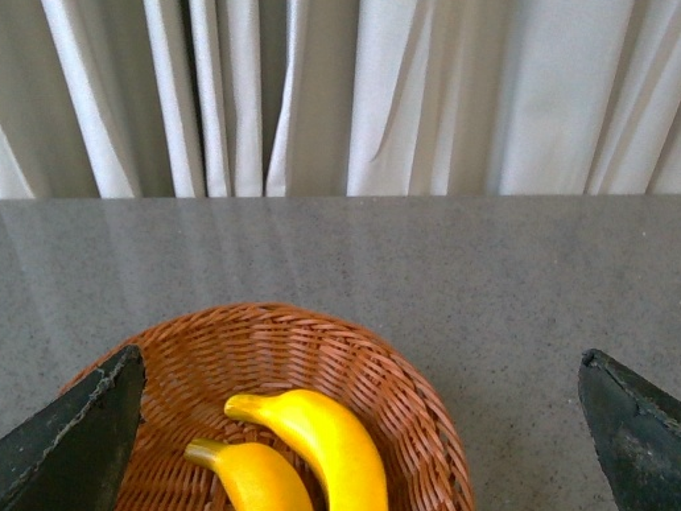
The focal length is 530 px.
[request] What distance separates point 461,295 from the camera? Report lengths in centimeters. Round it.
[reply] roughly 49cm
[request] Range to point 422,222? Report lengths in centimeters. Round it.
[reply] roughly 60cm
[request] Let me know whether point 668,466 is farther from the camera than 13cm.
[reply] no
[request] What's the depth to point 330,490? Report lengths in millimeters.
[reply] roughly 273mm
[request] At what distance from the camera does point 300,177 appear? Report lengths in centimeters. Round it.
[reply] roughly 65cm
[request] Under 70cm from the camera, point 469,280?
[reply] yes
